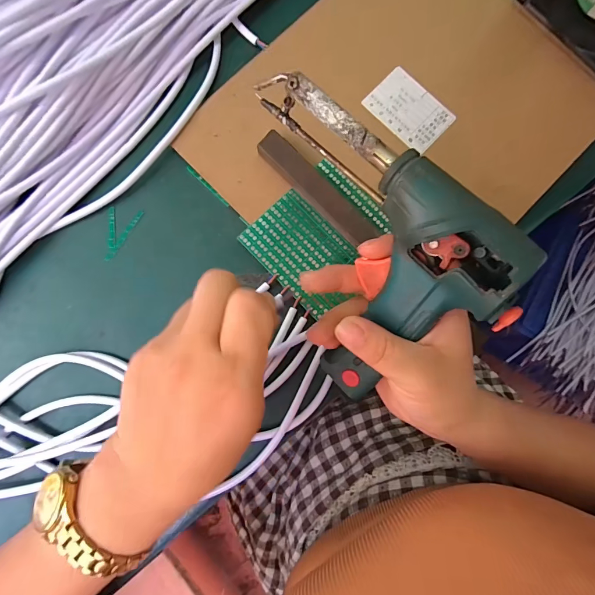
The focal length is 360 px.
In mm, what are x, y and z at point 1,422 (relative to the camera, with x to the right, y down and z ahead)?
(-223, 95, 269)

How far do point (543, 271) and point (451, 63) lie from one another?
0.66m

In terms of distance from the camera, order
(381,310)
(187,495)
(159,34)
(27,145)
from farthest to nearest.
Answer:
(159,34) → (27,145) → (381,310) → (187,495)

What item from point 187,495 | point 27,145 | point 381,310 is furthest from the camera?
point 27,145

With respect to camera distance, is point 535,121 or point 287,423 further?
point 535,121

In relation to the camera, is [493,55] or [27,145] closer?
[27,145]

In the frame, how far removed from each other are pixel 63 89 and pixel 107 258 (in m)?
0.13

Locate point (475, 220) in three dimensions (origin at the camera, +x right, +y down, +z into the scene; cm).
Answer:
(8.4, -3.6, 16.9)

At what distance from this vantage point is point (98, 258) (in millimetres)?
294

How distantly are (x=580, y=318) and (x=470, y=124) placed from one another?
0.68 metres

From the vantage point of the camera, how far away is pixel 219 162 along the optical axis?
0.30 metres

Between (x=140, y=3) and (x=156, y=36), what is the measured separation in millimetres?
23

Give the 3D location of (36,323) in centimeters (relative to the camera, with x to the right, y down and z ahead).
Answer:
(-20.9, 2.1, 28.6)

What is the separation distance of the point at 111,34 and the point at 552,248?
892 mm

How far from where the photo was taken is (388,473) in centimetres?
32.1

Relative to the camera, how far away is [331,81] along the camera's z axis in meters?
0.32

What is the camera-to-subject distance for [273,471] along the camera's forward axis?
1.287 feet

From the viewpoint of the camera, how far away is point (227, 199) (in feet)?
0.98

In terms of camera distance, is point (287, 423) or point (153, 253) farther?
point (153, 253)

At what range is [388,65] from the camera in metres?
0.32

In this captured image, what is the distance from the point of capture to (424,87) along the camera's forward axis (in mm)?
317

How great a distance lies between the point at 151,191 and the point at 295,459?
0.30 metres

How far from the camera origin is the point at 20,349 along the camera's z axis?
0.28m
